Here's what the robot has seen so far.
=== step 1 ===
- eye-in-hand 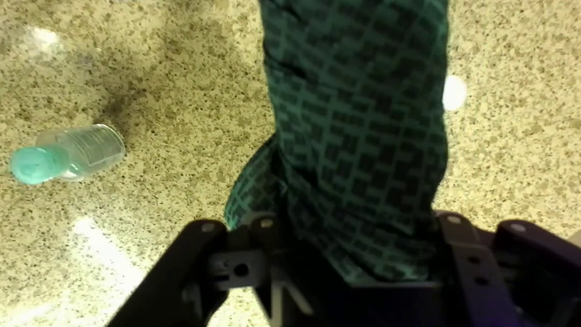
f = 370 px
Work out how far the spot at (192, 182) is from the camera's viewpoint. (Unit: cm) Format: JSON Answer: {"value_cm": 34.1}
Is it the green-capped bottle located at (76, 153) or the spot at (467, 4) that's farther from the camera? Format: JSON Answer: {"value": "spot at (467, 4)"}
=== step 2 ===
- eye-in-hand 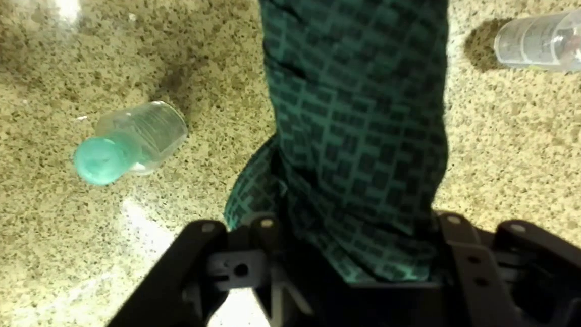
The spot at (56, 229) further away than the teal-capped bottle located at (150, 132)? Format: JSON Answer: {"value": true}
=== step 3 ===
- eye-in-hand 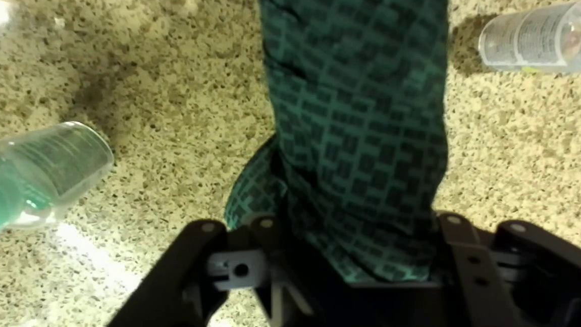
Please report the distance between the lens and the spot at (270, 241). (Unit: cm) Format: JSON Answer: {"value_cm": 11.4}
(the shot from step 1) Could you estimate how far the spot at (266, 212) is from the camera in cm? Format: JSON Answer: {"value_cm": 13.0}
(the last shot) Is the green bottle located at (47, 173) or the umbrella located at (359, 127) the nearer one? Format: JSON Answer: {"value": "umbrella"}
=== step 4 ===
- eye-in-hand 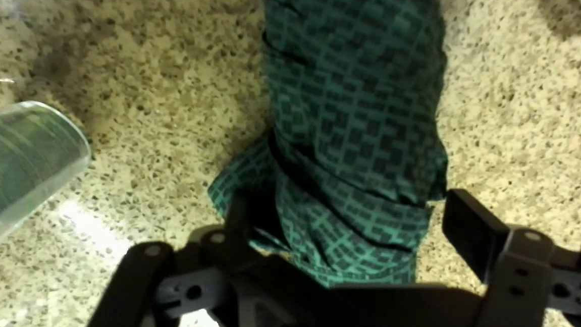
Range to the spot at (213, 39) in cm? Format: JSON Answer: {"value_cm": 16.1}
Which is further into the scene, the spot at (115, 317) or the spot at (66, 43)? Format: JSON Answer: {"value": "spot at (66, 43)"}
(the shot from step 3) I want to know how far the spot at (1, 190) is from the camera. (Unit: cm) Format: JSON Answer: {"value_cm": 12.4}
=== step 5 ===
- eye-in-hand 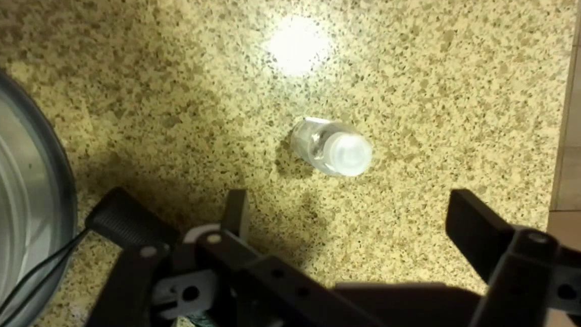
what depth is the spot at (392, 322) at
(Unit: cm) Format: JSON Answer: {"value_cm": 8.5}
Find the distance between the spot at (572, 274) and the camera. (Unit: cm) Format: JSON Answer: {"value_cm": 11.4}
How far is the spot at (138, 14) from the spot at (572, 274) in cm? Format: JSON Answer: {"value_cm": 28.4}
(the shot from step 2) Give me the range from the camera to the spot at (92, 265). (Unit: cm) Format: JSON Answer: {"value_cm": 30.9}
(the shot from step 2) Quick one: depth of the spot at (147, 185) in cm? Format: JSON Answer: {"value_cm": 29.4}
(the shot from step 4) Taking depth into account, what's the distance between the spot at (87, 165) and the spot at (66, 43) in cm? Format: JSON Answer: {"value_cm": 5.3}
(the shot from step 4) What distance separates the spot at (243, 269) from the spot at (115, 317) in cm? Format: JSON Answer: {"value_cm": 3.1}
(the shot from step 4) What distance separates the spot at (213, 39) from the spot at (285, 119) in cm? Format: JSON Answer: {"value_cm": 5.1}
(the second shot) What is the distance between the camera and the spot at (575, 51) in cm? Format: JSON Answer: {"value_cm": 20.8}
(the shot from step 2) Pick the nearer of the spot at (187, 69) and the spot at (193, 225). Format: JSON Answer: {"value": "spot at (193, 225)"}
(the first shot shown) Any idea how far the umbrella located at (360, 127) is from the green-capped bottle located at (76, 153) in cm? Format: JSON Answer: {"value_cm": 22.0}
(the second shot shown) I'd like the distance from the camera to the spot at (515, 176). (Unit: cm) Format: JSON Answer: {"value_cm": 30.5}
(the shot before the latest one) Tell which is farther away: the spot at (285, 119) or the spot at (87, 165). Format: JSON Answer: {"value": "spot at (87, 165)"}
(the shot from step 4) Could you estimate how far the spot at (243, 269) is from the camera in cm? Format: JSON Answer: {"value_cm": 9.3}
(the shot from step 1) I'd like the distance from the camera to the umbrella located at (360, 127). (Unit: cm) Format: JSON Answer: {"value_cm": 10.1}
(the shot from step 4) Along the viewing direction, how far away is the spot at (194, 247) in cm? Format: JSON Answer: {"value_cm": 11.5}
